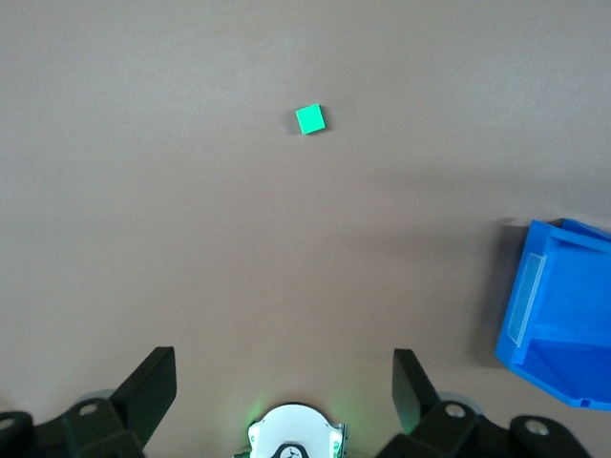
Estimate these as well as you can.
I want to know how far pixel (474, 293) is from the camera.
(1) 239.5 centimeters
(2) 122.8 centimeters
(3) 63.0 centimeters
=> (3) 63.0 centimeters
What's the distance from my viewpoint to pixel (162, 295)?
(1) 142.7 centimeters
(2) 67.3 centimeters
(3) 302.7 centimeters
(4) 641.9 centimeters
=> (2) 67.3 centimeters
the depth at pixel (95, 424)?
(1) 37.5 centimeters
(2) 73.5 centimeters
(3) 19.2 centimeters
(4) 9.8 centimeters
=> (4) 9.8 centimeters
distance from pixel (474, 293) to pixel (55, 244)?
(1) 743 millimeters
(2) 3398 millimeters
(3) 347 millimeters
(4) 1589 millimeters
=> (1) 743 millimeters
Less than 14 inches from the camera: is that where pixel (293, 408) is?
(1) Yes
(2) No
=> (2) No
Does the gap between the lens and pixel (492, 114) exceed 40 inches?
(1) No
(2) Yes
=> (1) No
